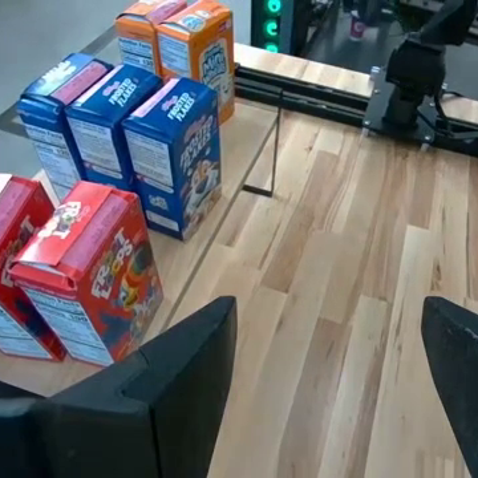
the blue cereal box located at (174, 124) longest visible dimension	134mm
